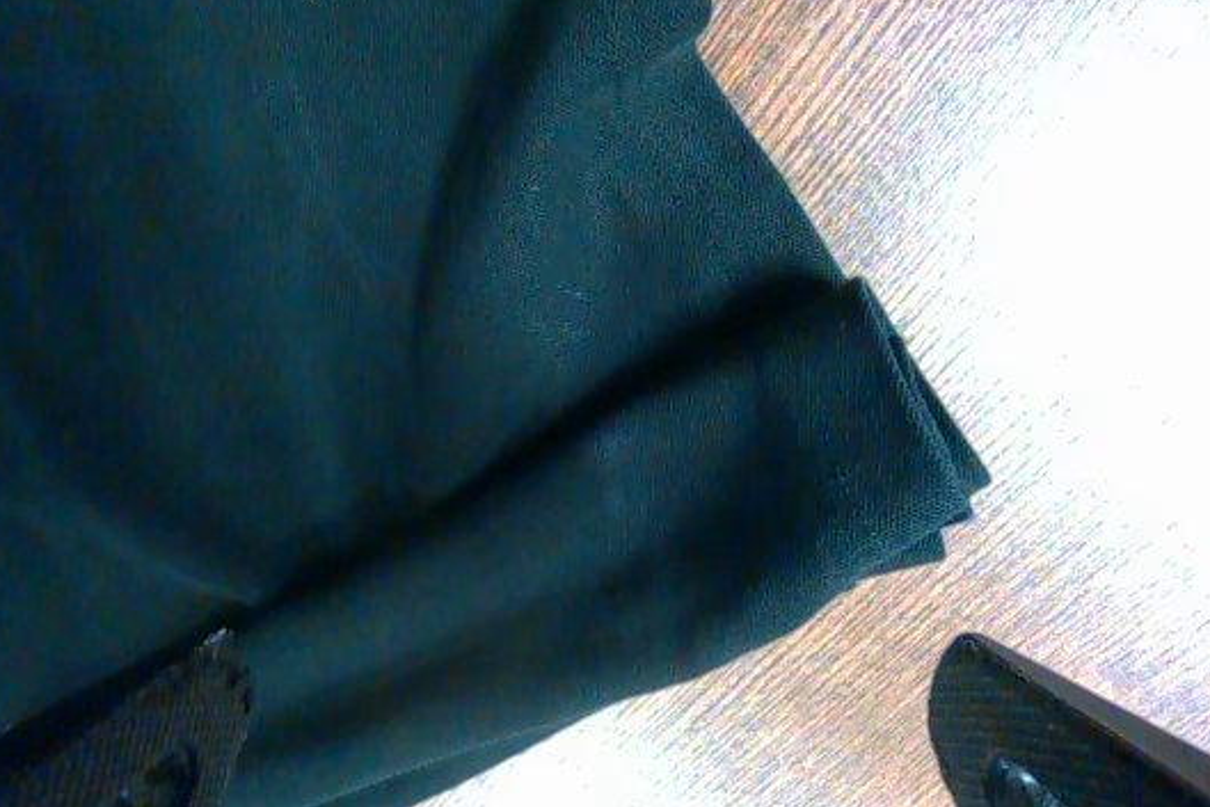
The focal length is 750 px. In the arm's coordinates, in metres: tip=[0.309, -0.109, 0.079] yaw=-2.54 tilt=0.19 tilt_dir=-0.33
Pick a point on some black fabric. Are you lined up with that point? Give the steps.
Black fabric: pixel (389, 366)
Going straight down, the gripper lands at: (632, 448)
Gap right in the picture ≈ -0.059 m
Gap up in the picture ≈ 0.018 m
Picture right, in the arm's axes = (cos(yaw), sin(yaw)) = (cos(-2.54), sin(-2.54)) = (-0.824, -0.566)
Picture up, in the arm's axes = (-sin(yaw), cos(yaw)) = (0.566, -0.824)
Move = gap right × picture right + gap up × picture up = -0.059 × (-0.824, -0.566) + 0.018 × (0.566, -0.824) = (0.059, 0.019) m
Goal = tip + move = (0.309, -0.109) + (0.059, 0.019) = (0.368, -0.090) m
Distance to move = √(0.059² + 0.019²) = 0.062 m
Lined up (within 0.02 m)? 0.062 ≥ 0.02, so no
